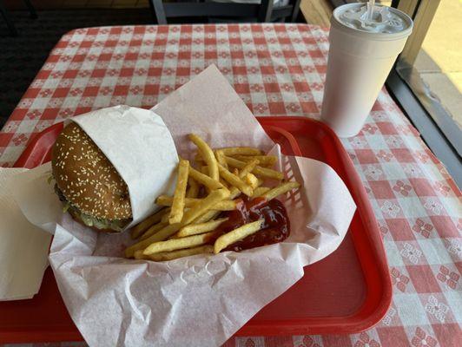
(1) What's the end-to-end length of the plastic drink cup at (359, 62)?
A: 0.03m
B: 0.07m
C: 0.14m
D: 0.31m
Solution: C
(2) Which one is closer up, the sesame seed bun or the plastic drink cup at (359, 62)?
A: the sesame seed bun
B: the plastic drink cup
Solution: A
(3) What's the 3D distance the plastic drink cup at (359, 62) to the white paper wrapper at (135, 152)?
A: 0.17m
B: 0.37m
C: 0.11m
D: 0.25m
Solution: D
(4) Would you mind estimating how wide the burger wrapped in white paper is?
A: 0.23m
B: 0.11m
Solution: B
